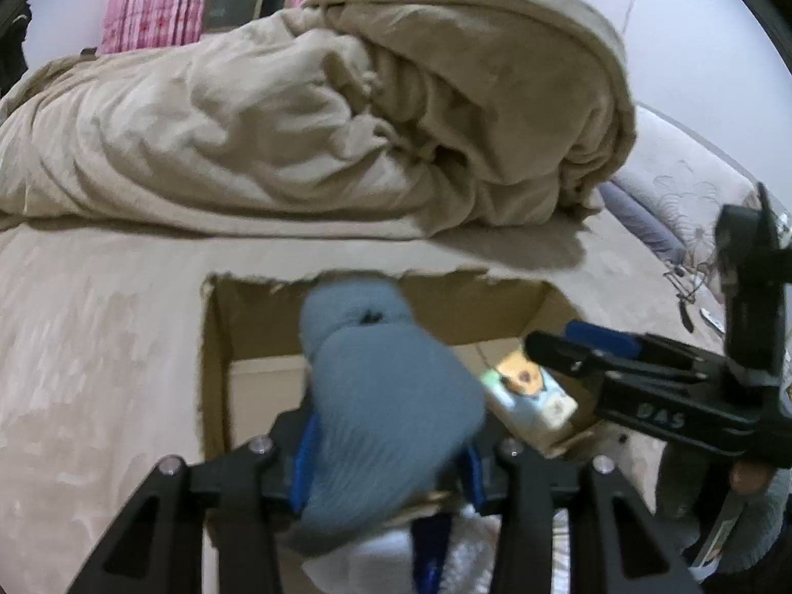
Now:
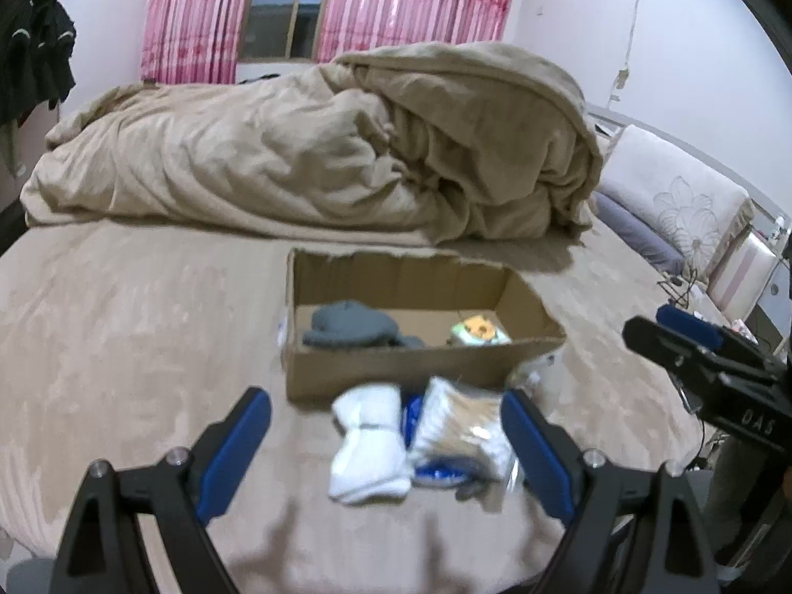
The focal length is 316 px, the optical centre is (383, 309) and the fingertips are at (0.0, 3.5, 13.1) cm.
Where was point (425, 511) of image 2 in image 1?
out of view
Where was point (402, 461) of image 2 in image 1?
out of view
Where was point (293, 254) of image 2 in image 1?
[209, 286]
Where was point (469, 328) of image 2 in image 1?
[506, 377]
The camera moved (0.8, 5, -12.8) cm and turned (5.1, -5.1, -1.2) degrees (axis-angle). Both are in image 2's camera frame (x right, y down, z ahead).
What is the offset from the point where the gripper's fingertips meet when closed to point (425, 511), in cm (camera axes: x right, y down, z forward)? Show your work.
Same point in image 1: out of view, so can't triangulate
Depth by eye ≈ 19.5 cm
Right of the camera ≈ 3.0 cm
Down from the camera ≈ 14.8 cm
Offset = (right, down, depth) - fingertips = (3.0, 14.8, 19.5) - (0.0, 3.5, 13.1) = (3.0, 11.3, 6.4) cm
Would the fingertips close on that exact spot? no
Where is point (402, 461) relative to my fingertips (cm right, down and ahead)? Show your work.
Same point in image 1: out of view, so can't triangulate
Depth by eye ≈ 19.6 cm
Right of the camera ≈ 1.3 cm
Down from the camera ≈ 10.3 cm
Offset = (right, down, depth) - fingertips = (1.3, 10.3, 19.6) - (0.0, 3.5, 13.1) = (1.3, 6.8, 6.5) cm
Would the fingertips close on that exact spot? no
